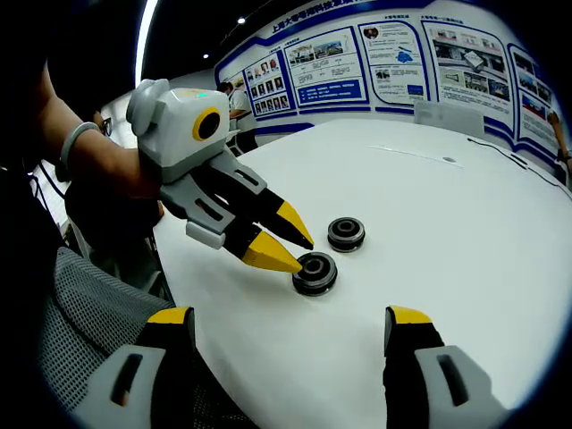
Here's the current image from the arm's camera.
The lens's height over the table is one hundred fifty-six millimetres.
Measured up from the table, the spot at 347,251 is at zero millimetres.
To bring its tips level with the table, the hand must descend thirty-five millimetres.
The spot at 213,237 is eighty-four millimetres above the table.
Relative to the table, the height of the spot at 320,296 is zero millimetres.
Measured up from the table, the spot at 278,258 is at fifty-five millimetres.
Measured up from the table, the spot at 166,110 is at one hundred eighty-one millimetres.
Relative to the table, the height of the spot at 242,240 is seventy-four millimetres.
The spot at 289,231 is fifty-four millimetres above the table.
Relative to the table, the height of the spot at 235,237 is seventy-six millimetres.
